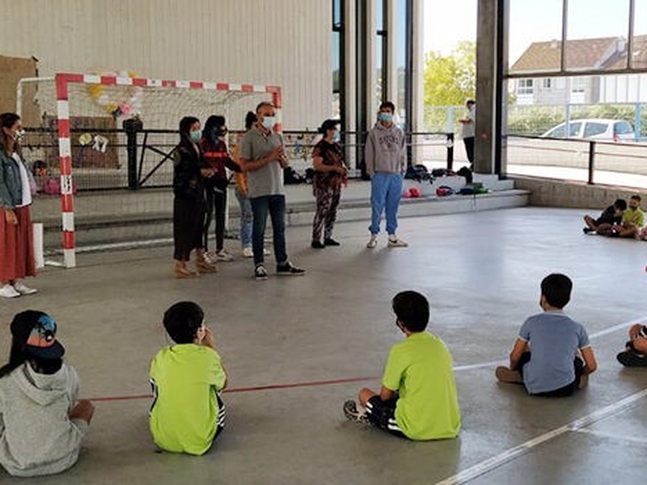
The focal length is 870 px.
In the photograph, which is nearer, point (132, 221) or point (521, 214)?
point (132, 221)

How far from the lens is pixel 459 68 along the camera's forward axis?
42.3 metres

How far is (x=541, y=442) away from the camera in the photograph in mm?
4249

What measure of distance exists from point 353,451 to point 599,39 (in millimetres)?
14925

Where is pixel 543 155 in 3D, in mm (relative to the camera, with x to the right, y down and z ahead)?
(6904, -2713, 27177)

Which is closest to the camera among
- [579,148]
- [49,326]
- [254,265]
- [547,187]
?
[49,326]

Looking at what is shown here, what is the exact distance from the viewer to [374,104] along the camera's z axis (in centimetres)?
1988

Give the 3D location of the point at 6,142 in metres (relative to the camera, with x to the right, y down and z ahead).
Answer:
(-2.74, -0.87, 7.62)

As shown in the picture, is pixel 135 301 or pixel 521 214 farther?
pixel 521 214

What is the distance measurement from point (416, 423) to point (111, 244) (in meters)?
7.61

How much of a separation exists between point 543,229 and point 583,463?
33.1 ft

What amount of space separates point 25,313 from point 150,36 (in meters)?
12.8

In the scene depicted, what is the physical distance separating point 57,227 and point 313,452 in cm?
819

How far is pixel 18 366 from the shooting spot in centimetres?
382

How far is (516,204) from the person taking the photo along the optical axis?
18.0 meters

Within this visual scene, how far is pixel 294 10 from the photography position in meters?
18.3

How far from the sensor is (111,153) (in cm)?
1382

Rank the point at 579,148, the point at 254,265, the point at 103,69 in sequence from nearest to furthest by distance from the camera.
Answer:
the point at 254,265 → the point at 103,69 → the point at 579,148

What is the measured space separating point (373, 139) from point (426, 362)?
7.20 m

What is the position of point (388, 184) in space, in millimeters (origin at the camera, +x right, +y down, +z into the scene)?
(848, -747, 11332)

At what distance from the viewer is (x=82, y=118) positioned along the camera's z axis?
47.4 ft

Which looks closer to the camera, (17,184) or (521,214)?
(17,184)

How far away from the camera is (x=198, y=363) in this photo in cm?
411
